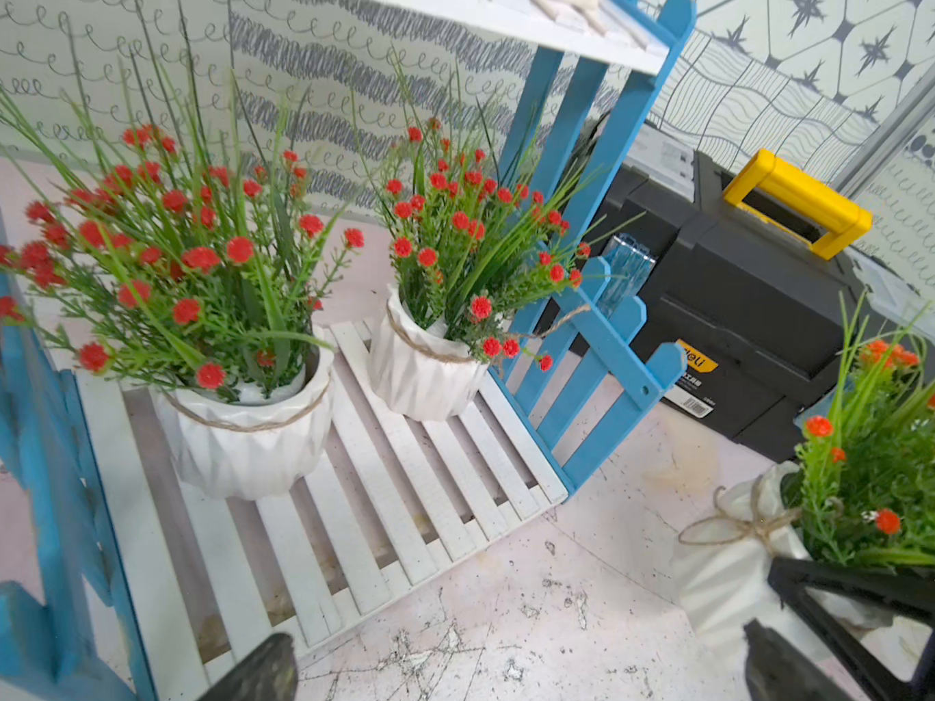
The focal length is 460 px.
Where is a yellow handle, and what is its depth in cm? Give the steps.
Position in the image: (770, 176)
Opposite edges: (741, 172), (855, 240)
Size in the image = √((855 - 741)² + (240 - 172)²) = 133 px
Actual size ≈ 12.4 cm
Depth = focal length × actual size / size in the image = 460 × 12.4 / 133 = 42.9 cm
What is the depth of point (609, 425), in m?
0.333
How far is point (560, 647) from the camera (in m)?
0.321
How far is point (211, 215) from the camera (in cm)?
19.6
